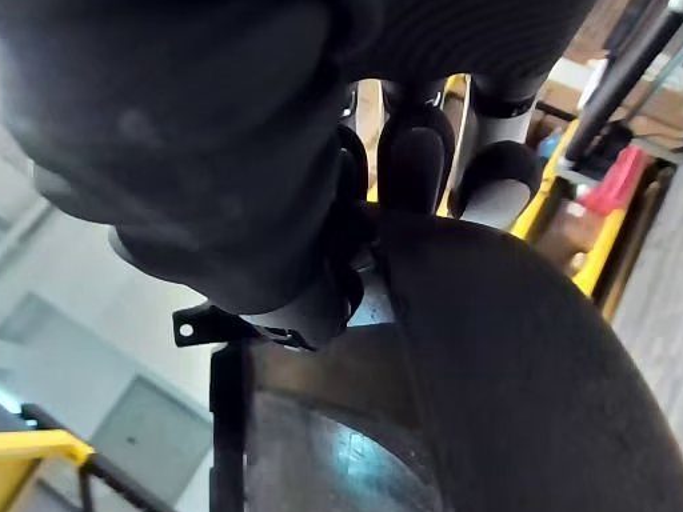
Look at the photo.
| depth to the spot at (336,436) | 10.7 cm |
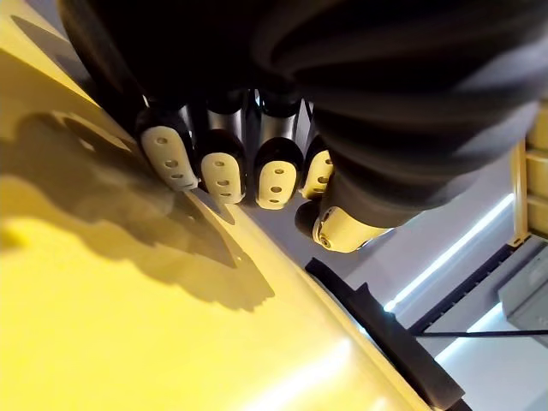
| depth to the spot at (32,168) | 3.4 cm |
